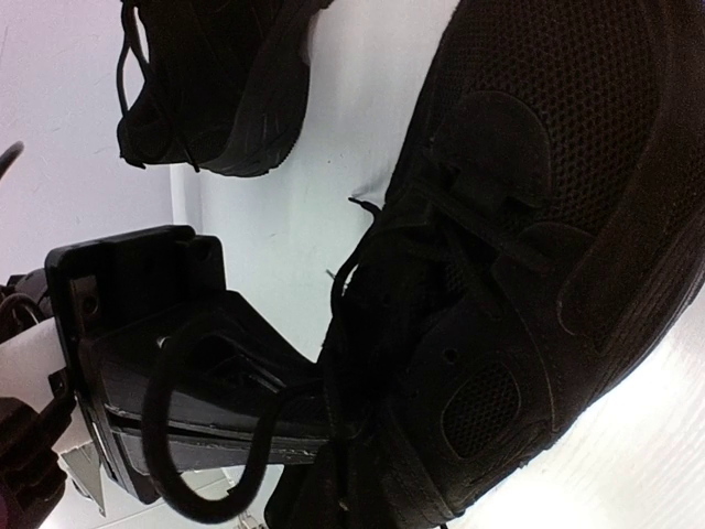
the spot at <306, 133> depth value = 24.4cm
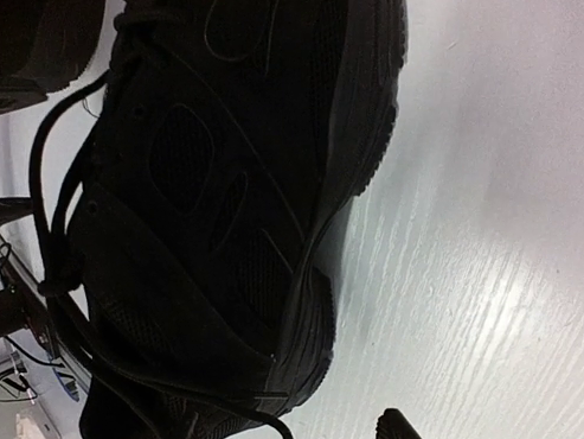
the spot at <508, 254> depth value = 13.7cm
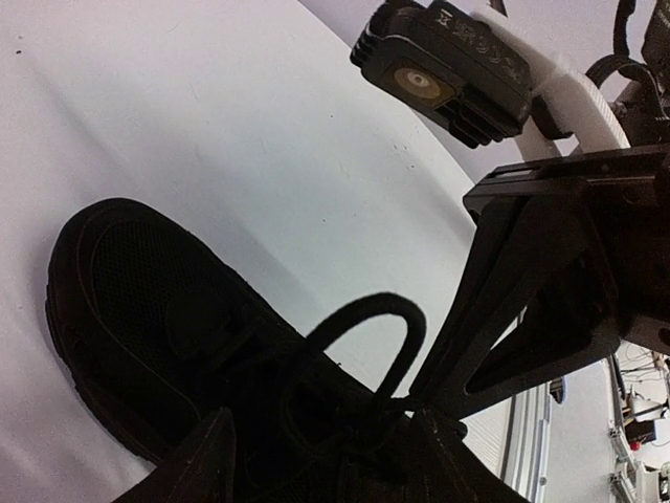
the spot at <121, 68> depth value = 23.3cm
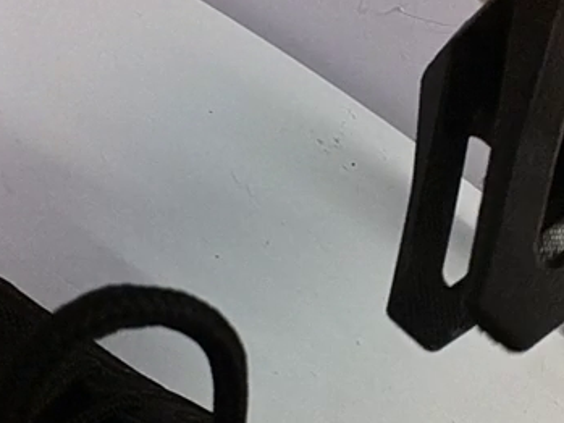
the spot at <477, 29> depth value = 12.2cm
